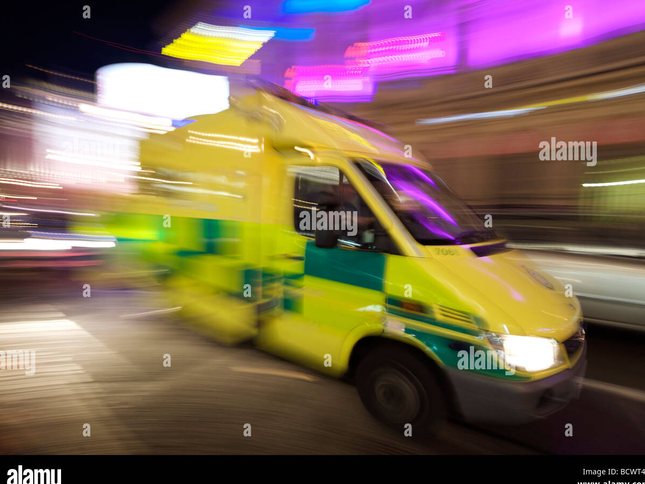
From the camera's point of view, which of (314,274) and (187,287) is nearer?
(314,274)

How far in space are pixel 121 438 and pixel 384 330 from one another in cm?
221

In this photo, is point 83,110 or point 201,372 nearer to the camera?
point 201,372

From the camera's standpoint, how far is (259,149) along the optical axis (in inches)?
157

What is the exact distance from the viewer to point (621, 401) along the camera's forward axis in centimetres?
366

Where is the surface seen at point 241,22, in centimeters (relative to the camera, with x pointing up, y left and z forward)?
(652, 240, 1186)

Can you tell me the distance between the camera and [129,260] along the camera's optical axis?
6597 millimetres

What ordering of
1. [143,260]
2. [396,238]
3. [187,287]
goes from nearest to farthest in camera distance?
[396,238]
[187,287]
[143,260]

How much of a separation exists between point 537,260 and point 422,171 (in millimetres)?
2693

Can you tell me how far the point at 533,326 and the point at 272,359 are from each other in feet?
9.02

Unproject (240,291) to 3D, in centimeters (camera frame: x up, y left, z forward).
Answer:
(-53, 88, 423)

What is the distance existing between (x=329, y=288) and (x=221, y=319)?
1865 mm

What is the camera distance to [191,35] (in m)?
12.5

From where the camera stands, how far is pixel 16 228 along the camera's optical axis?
578 inches

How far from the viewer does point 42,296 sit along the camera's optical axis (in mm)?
7022

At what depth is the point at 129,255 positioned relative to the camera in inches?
259

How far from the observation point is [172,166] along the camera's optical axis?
5423 mm

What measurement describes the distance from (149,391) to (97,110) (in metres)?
10.3

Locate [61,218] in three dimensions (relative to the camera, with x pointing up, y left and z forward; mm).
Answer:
(1011, 11264, 17250)

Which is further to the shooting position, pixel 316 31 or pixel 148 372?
pixel 316 31

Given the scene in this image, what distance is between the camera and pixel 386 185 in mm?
3379

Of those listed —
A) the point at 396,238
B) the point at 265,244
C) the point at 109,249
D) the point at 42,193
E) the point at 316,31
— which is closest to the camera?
the point at 396,238

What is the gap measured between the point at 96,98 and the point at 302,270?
11238 millimetres
